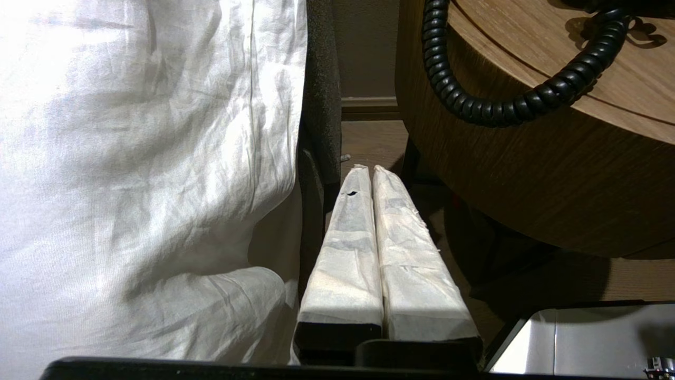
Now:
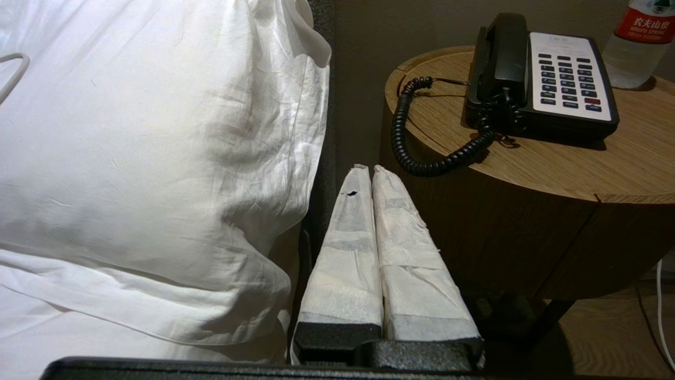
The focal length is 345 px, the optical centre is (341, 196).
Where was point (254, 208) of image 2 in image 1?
[194, 237]
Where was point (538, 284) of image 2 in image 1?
[631, 248]
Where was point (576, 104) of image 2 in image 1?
out of view
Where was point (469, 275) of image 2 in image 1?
[528, 230]
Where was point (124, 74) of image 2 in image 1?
out of view
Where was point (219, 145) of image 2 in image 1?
[91, 143]
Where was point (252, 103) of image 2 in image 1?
[154, 19]
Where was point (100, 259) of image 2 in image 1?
out of view
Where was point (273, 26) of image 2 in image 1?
out of view
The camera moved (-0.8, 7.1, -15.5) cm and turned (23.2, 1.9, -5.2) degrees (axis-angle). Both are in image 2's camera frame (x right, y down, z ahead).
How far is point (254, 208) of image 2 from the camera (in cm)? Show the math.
Same point in image 1: (194, 237)
Lens distortion: small
Corrected for the turn = (194, 237) rotated by (-23.2, -1.9, 5.2) degrees = (148, 379)
Disparity in y = 379 - 208 = 171 px
Pixels from centre = 379 - 196 = 183 px
Depth = (focal length * move down - pixels from centre * move ahead) / disparity = (345 * 7.1 - 183 * (-15.5)) / 171 = (2449.5 - (-2836.5)) / 171 = 5286 / 171 = 30.9 cm
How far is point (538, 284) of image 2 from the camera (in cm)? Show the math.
Same point in image 1: (631, 248)
Lens distortion: small
Corrected for the turn = (631, 248) rotated by (-23.2, -1.9, 5.2) degrees = (648, 437)
Disparity in y = 437 - 284 = 153 px
Pixels from centre = 437 - 196 = 241 px
Depth = (focal length * move down - pixels from centre * move ahead) / disparity = (345 * 7.1 - 241 * (-15.5)) / 153 = (2449.5 - (-3735.5)) / 153 = 6185 / 153 = 40.4 cm
